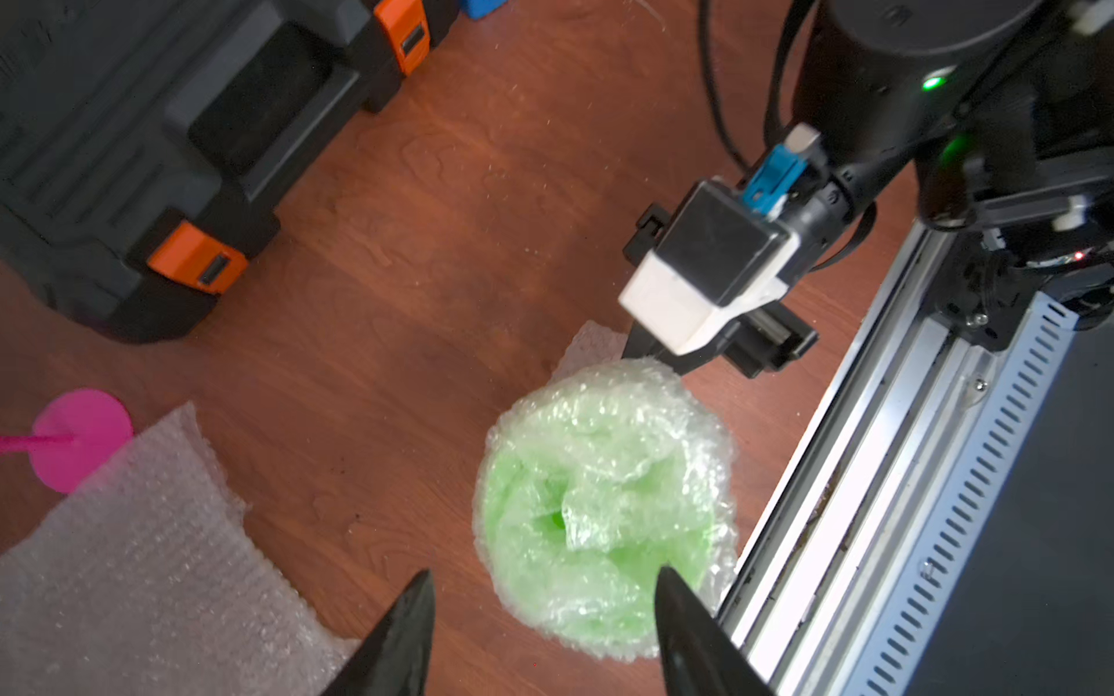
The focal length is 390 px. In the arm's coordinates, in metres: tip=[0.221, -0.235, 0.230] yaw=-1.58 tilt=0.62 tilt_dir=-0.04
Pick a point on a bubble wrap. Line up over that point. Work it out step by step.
Bubble wrap: pixel (605, 472)
Spot straight below the gripper: (548, 520)
Gap right in the image ≈ 0.020 m
Gap up in the image ≈ 0.018 m
Image right, in the arm's axes = (cos(yaw), sin(yaw)) = (cos(-1.58), sin(-1.58)) = (-0.009, -1.000)
Image up, in the arm's axes = (-sin(yaw), cos(yaw)) = (1.000, -0.009)
Move = gap right × image right + gap up × image up = 0.020 × (-0.009, -1.000) + 0.018 × (1.000, -0.009) = (0.018, -0.020) m
Target = tip + move = (0.221, -0.235) + (0.018, -0.020) = (0.239, -0.255) m
Length of the move = √(0.018² + (-0.020)²) = 0.027 m
Already lined up (within 0.02 m)? 0.027 ≥ 0.02, so no
